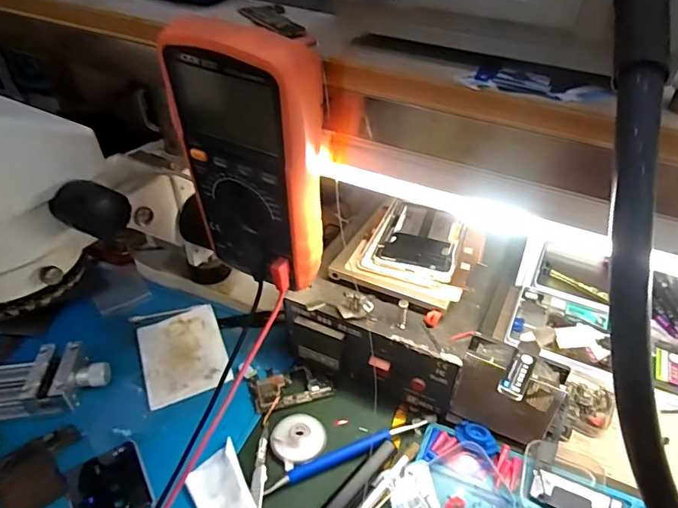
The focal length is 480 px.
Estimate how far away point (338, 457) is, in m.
0.394
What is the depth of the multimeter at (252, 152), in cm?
31.2
